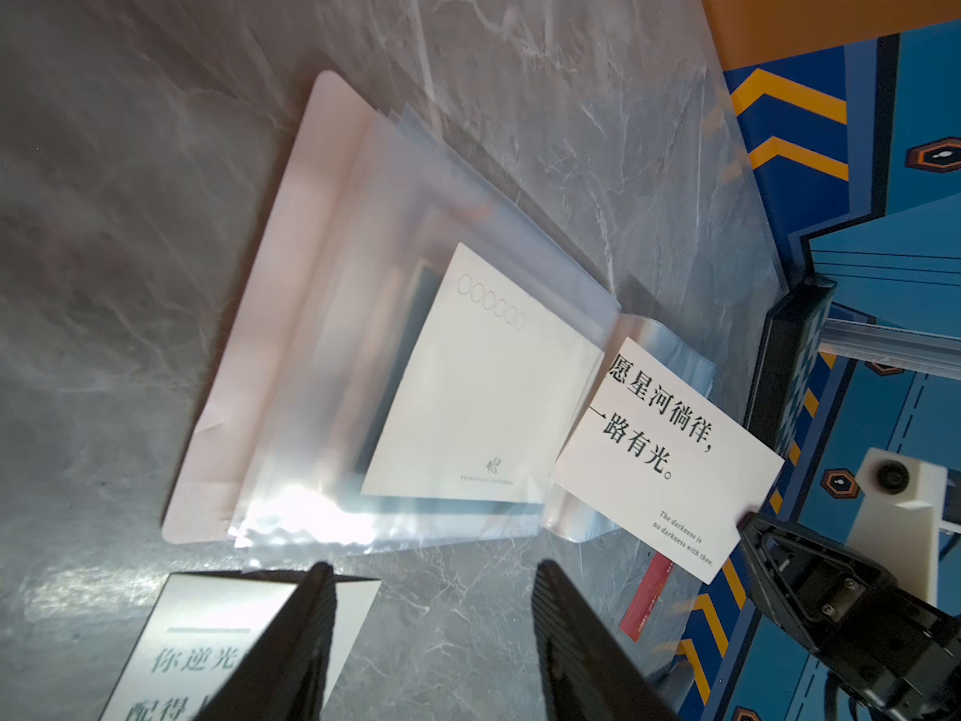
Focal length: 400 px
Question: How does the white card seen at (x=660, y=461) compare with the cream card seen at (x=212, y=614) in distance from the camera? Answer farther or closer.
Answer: farther

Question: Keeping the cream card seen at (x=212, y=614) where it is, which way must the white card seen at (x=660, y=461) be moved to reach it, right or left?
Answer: left

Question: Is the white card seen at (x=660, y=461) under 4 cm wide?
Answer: no

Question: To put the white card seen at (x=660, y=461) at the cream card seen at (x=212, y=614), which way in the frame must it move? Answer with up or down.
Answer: down

